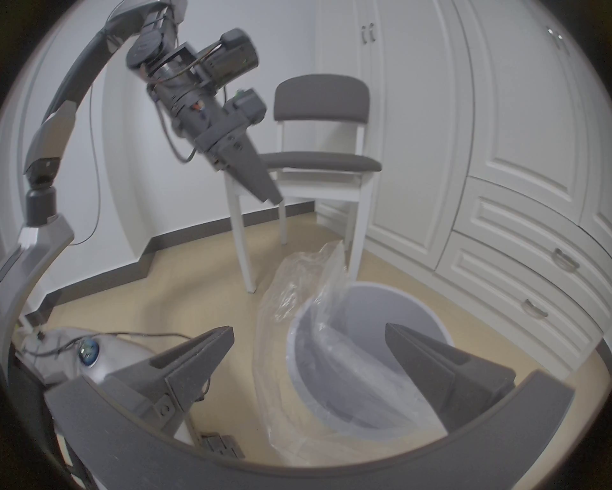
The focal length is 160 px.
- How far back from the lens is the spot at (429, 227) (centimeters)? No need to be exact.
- 52cm.
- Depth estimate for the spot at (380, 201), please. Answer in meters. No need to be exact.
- 0.67m.
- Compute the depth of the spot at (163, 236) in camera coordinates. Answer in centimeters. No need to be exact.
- 81cm.
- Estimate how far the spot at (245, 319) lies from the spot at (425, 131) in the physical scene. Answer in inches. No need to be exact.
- 34in.
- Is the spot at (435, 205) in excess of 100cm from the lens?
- No.
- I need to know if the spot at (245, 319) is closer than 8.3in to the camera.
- No.
